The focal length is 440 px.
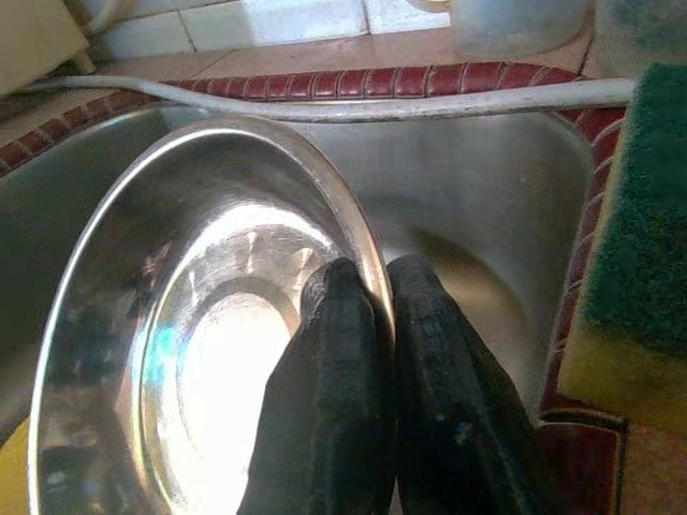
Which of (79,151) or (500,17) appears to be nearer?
(500,17)

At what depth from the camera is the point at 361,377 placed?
60 mm

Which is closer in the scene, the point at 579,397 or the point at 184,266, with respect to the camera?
the point at 579,397

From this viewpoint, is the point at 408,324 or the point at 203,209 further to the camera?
the point at 203,209

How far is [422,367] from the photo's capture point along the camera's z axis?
64 mm

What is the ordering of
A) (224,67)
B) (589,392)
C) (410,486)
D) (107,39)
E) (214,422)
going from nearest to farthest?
(410,486)
(589,392)
(214,422)
(224,67)
(107,39)

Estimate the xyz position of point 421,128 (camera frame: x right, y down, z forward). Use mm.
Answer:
(42, -64, 228)

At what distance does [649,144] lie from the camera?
0.11 m

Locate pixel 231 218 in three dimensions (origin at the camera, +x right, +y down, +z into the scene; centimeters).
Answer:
(-4.2, -1.2, 16.4)

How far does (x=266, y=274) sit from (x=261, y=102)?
0.17m

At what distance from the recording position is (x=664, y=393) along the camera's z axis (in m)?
0.08

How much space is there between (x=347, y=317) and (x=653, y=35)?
14.5 cm

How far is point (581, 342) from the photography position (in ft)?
0.29

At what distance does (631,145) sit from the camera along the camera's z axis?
0.361 ft

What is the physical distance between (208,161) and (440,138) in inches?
5.13

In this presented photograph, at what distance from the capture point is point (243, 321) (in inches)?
6.12

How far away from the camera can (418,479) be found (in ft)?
0.21

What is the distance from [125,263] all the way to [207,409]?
0.07 m

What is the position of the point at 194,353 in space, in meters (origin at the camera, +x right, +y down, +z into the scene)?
(-0.057, 0.041, 0.167)

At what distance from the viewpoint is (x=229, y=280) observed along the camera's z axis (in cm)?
16.3

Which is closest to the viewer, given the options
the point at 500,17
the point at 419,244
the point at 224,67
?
the point at 500,17

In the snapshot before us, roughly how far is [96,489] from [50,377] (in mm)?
45

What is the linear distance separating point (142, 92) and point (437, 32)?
243 mm
